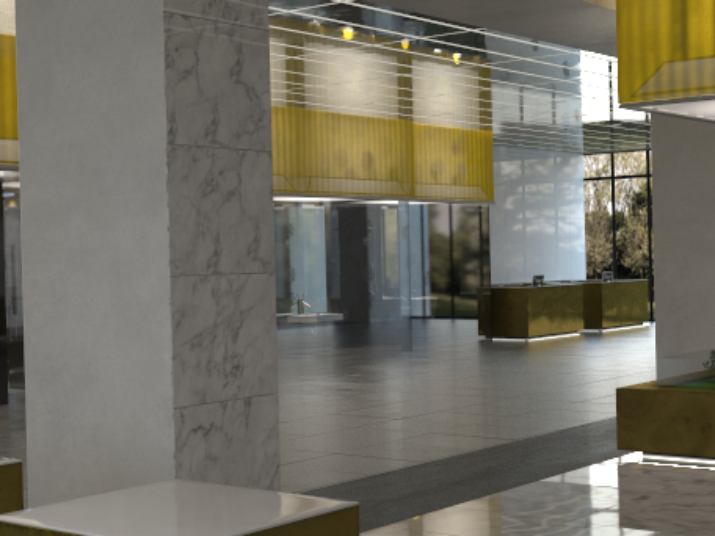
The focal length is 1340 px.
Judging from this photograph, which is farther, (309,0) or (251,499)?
(309,0)

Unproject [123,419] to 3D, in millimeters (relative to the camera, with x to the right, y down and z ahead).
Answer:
(-1816, 1187, 10353)

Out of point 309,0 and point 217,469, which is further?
point 309,0

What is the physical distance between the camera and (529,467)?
1625 cm

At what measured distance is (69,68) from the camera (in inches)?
417

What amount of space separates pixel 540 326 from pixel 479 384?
562 inches

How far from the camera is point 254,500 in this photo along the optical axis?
739 centimetres

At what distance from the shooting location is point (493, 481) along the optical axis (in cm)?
1521

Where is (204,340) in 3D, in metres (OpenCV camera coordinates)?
(-1.18, 0.57, 10.42)

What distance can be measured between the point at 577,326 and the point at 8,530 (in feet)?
121

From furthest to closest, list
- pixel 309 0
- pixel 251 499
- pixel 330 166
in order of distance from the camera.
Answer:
1. pixel 330 166
2. pixel 309 0
3. pixel 251 499

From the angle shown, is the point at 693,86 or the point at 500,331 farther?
the point at 500,331

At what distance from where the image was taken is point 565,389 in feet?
83.6

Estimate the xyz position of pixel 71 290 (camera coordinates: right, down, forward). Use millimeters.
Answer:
(-2285, 184, 10622)

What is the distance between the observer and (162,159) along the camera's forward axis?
10.1 m

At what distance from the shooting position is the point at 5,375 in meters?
22.9

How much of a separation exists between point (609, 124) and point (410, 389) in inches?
622

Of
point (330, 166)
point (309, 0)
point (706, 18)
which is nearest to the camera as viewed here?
point (706, 18)

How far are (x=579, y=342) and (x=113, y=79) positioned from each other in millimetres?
29502

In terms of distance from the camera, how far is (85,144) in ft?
34.5

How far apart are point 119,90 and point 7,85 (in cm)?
937

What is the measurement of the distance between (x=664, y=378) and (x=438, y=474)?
3.19 meters

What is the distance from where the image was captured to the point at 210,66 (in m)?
10.5
